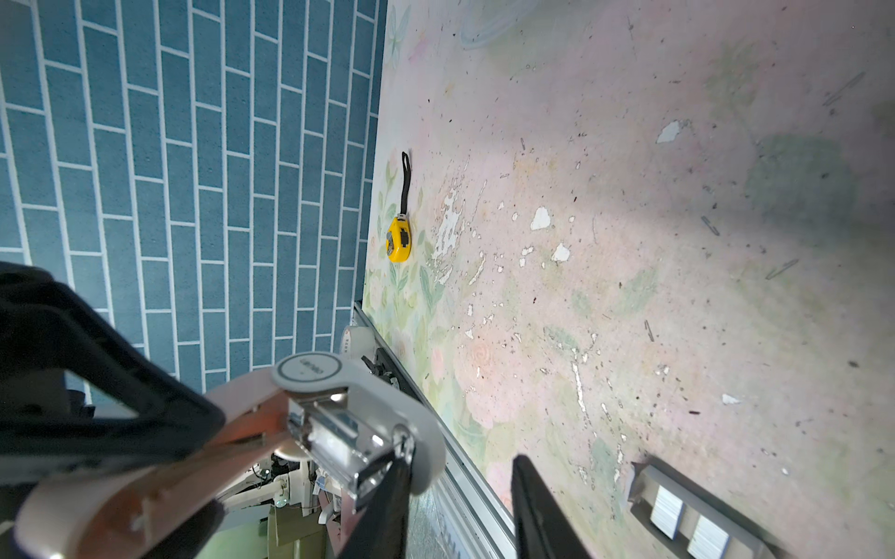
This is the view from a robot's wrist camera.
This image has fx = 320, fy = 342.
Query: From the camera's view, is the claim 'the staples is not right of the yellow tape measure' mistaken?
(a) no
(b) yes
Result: b
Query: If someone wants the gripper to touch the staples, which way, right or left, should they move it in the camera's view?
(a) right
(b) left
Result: a
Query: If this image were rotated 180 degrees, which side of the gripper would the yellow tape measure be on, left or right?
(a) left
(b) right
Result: b
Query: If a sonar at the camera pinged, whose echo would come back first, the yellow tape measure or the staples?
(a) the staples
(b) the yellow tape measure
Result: a
